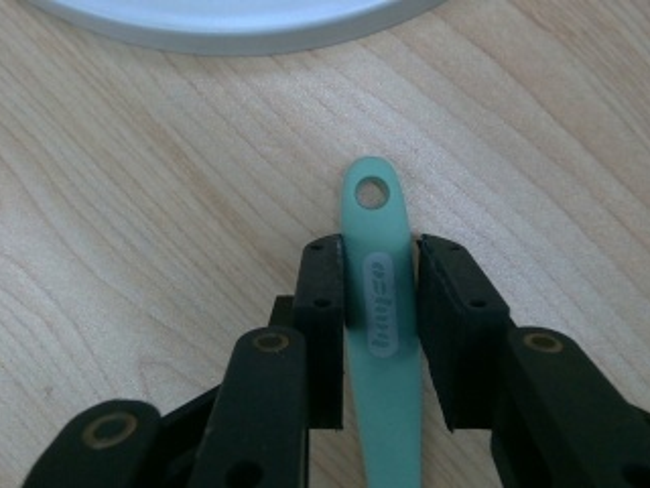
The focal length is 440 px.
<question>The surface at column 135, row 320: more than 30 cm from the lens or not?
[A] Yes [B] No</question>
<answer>B</answer>
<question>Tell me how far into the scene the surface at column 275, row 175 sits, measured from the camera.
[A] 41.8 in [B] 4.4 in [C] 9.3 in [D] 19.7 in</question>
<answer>B</answer>
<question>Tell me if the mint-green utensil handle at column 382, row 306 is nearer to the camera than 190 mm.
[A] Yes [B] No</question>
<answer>A</answer>
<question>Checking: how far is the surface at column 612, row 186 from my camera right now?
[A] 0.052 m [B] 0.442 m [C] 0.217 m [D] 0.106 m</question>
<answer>D</answer>
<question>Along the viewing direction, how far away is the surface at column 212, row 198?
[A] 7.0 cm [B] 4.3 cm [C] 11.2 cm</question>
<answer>C</answer>
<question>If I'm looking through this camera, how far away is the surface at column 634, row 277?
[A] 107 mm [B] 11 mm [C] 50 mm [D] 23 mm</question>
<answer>A</answer>
